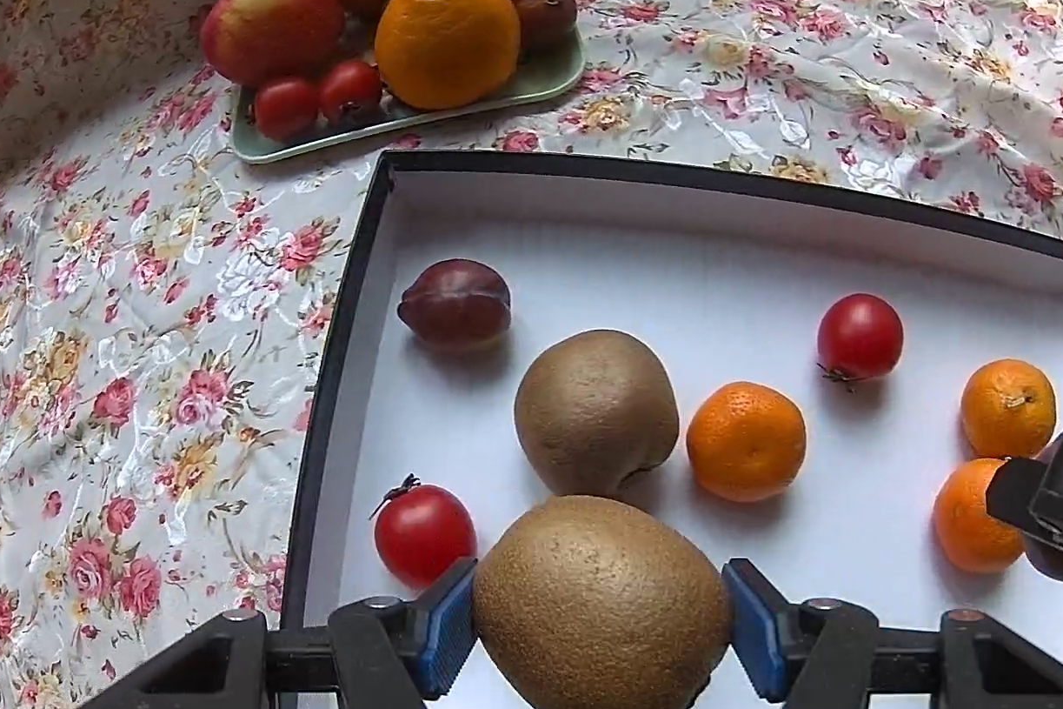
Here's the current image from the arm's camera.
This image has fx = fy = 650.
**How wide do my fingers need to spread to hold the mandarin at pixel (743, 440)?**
approx. 3.9 centimetres

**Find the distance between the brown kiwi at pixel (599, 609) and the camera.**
approx. 11.6 centimetres

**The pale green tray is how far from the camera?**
approx. 28.1 centimetres

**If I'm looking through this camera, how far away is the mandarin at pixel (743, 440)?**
approx. 20.4 centimetres

